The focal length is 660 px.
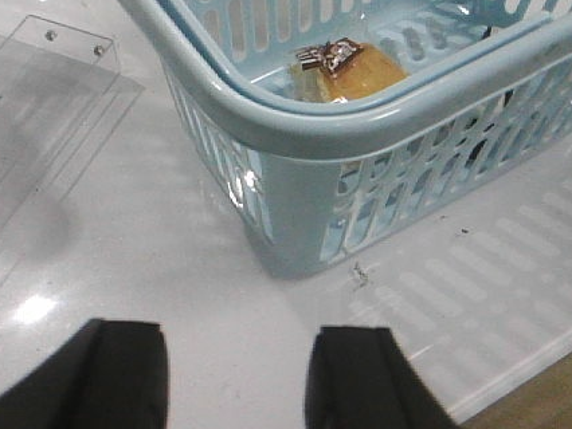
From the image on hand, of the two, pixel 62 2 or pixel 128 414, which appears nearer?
pixel 128 414

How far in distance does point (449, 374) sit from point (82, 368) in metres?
0.32

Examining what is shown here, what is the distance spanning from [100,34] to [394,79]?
251 millimetres

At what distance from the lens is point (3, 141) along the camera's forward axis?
0.48 m

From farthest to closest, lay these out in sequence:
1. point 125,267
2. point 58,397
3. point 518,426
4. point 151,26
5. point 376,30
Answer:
point 518,426 > point 376,30 > point 125,267 > point 151,26 > point 58,397

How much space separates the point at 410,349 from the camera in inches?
15.46

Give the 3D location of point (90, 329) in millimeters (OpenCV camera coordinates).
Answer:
(-32, 19, 107)

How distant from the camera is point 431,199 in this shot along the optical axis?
0.43 metres

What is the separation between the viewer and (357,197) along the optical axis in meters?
0.35

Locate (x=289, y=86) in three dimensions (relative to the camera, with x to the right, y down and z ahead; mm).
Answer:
(2, -96, 496)

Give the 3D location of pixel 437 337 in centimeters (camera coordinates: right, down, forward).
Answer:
(8.9, 7.3, 39.7)

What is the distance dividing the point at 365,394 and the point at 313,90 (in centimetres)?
35.1

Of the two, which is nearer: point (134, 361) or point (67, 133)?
point (134, 361)

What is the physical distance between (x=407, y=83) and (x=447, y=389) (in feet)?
0.65

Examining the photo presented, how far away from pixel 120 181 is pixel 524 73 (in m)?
0.28

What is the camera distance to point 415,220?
0.44 meters

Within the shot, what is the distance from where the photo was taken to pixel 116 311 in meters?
0.40

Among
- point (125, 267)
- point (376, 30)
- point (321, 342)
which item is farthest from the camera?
point (376, 30)

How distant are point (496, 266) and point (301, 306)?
124 millimetres

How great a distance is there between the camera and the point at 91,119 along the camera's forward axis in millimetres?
489

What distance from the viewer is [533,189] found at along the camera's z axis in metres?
0.45

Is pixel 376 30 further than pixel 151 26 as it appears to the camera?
Yes

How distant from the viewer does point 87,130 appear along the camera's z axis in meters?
0.48
